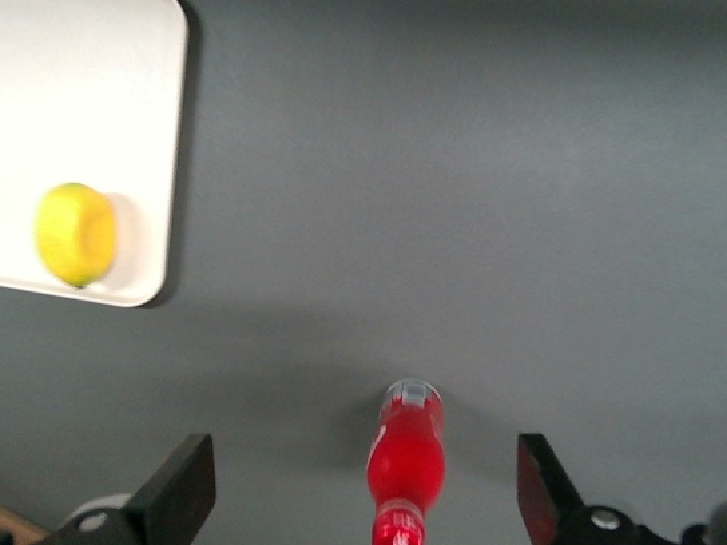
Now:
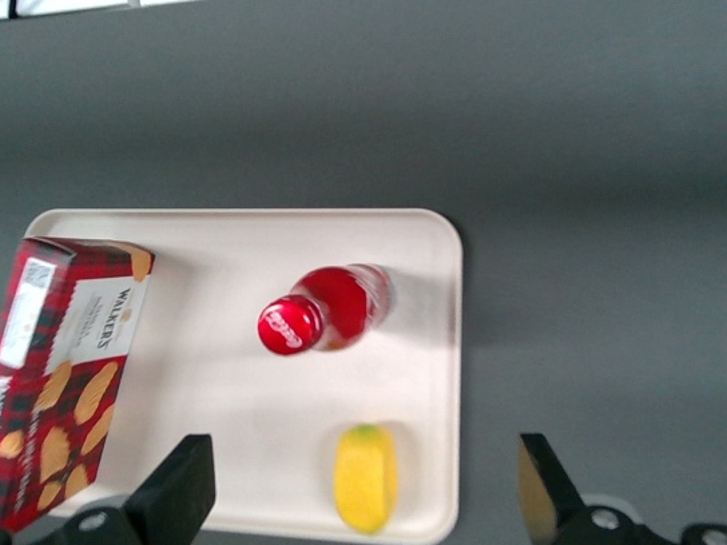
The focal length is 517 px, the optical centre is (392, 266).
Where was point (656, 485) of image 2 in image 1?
[346, 276]
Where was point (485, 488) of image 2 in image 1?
[195, 263]
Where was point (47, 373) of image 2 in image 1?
out of view
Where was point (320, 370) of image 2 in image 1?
[52, 136]
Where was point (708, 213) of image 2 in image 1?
[427, 23]
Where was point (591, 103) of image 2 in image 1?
out of view
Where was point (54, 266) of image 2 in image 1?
out of view
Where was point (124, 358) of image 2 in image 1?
out of view
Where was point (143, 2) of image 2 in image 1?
out of view
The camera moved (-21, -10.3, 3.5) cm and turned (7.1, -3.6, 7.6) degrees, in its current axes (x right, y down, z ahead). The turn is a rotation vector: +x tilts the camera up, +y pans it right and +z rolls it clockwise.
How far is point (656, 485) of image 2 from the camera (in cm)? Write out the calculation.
Match in image 1: (346, 276)
Lens distortion: small
Corrected for the turn = (346, 276) rotated by (-7.1, 3.6, -7.6) degrees = (384, 344)
Parallax in x = 384 - 656 = -272 px
Pixels from centre = 384 - 392 = -8 px
Depth = (focal length × move right - pixels from centre × move ahead) / parallax = (517 × (-21) - (-8) × 3.5) / (-272) = (-10857 - (-28)) / (-272) = -10829 / (-272) = 39.8 cm
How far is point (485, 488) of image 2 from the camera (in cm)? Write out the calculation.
Match in image 1: (195, 263)
Lens distortion: small
Corrected for the turn = (195, 263) rotated by (-7.1, 3.6, -7.6) degrees = (235, 350)
Parallax in x = 235 - 485 = -250 px
Pixels from centre = 235 - 392 = -157 px
Depth = (focal length × move right - pixels from centre × move ahead) / parallax = (517 × (-21) - (-157) × 3.5) / (-250) = (-10857 - (-549.5)) / (-250) = -10307.5 / (-250) = 41.2 cm
